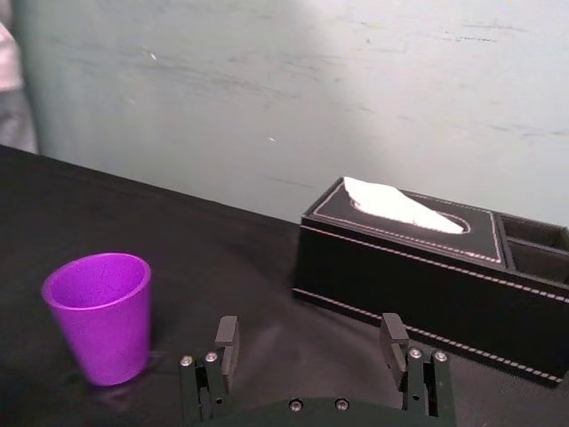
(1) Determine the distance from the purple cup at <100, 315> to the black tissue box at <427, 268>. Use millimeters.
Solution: 243 millimeters
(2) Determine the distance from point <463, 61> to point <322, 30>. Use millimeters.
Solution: 250 millimeters
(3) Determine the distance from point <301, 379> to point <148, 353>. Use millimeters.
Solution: 126 millimeters
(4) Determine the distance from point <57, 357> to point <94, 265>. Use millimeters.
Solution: 81 millimeters
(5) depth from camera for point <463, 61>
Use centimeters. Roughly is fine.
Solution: 57 centimeters
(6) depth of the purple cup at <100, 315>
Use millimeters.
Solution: 215 millimeters
